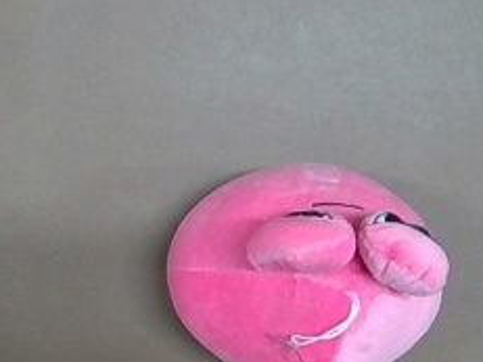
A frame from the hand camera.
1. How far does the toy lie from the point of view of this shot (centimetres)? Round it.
48 cm
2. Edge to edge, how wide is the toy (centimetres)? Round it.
16 cm
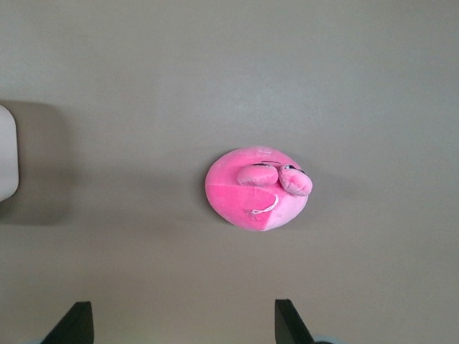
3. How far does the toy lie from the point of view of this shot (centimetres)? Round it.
48 cm
